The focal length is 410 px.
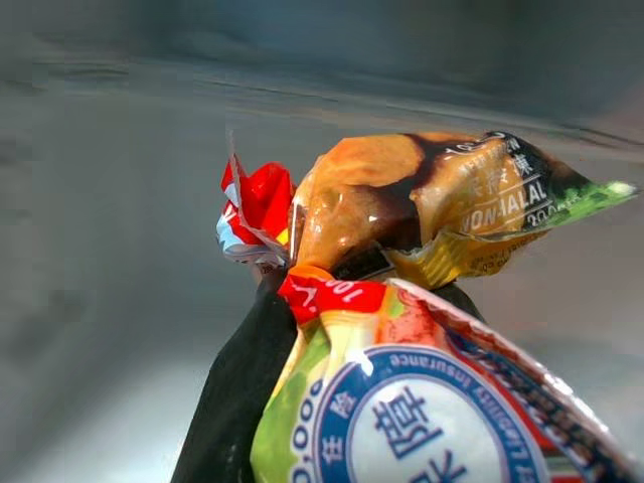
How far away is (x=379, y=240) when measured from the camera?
6.5cm

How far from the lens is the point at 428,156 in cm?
7.2

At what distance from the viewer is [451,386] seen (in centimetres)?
5.8

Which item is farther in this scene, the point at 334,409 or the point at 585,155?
the point at 585,155

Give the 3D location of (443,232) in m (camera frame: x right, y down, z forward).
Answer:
(0.021, -0.001, 0.068)

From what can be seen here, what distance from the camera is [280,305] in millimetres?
63

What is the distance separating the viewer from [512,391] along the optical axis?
0.058 meters

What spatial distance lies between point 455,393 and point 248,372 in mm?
30

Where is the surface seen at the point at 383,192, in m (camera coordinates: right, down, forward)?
(0.011, -0.007, 0.067)

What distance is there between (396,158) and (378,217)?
0.046 feet

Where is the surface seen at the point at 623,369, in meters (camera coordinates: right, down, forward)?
(0.171, 0.075, 0.228)

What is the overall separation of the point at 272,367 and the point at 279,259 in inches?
0.93

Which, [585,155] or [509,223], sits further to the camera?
[585,155]

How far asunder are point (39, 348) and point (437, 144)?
24.6 cm

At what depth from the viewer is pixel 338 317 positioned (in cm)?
5.8

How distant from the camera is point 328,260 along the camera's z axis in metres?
0.065

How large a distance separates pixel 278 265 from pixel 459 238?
3.3 centimetres

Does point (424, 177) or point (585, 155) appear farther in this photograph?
point (585, 155)

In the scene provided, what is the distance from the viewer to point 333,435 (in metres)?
0.055

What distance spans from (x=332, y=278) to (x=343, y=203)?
13 millimetres

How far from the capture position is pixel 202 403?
6.5 centimetres
